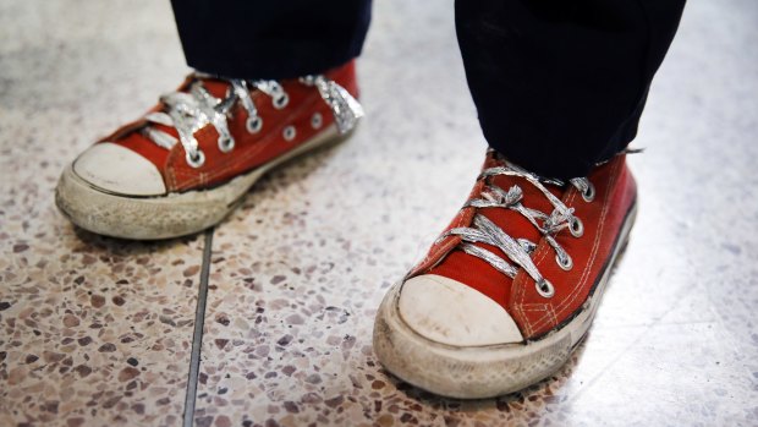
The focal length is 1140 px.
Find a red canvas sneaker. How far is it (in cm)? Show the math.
Pixel: (202, 152)
Endpoints: (62, 211), (356, 83)
Size in pixels = sqrt((356 - 62)^2 + (211 - 83)^2) = 321 px
Real size ≈ 16.7 cm
Distance = focal length * real size / size in pixels = 1140 * 16.7 / 321 = 59.3 cm
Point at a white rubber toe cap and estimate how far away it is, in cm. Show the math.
Pixel: (455, 313)
Endpoints: (400, 294), (522, 338)
Size in pixels = sqrt((522 - 400)^2 + (338 - 294)^2) = 130 px
Real size ≈ 5.7 cm
Distance = focal length * real size / size in pixels = 1140 * 5.7 / 130 = 50.0 cm
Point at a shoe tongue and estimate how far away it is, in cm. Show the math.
Pixel: (506, 224)
Endpoints: (470, 285), (532, 184)
Size in pixels = sqrt((532 - 470)^2 + (285 - 184)^2) = 119 px
Real size ≈ 5.3 cm
Distance = focal length * real size / size in pixels = 1140 * 5.3 / 119 = 50.8 cm
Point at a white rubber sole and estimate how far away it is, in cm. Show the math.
Pixel: (165, 206)
Endpoints: (72, 220), (349, 135)
Size in pixels = sqrt((349 - 72)^2 + (220 - 135)^2) = 290 px
Real size ≈ 14.6 cm
Distance = focal length * real size / size in pixels = 1140 * 14.6 / 290 = 57.4 cm
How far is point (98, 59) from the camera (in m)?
0.766
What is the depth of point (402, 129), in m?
0.702
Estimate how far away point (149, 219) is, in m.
0.577
